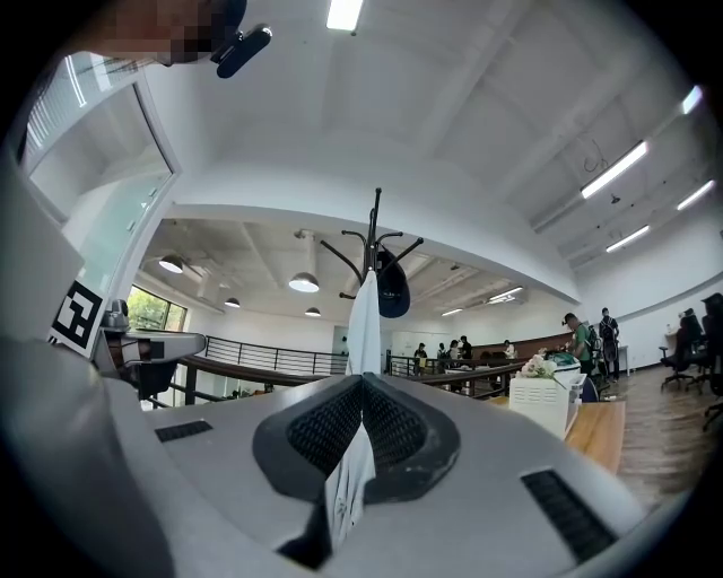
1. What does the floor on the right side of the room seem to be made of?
Wood or wood-look planks.
2. Depth difference? the spot at (314, 367) vs. the spot at (461, 173). Answer in feet. Round it. Number only.
11
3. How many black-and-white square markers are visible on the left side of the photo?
There is one black-and-white square marker.
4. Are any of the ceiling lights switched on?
Yes, several of the ceiling lights are on.
5. The dark cap located at (393, 287) — depth, in feet? Round it. Number only.
2
6. Find out if the spot at (259, 373) is farther than 6.9 feet from the camera
True or false?
False
7. Is the spot at (472, 241) set back farther from the camera than the spot at (273, 362)? True or false?
False
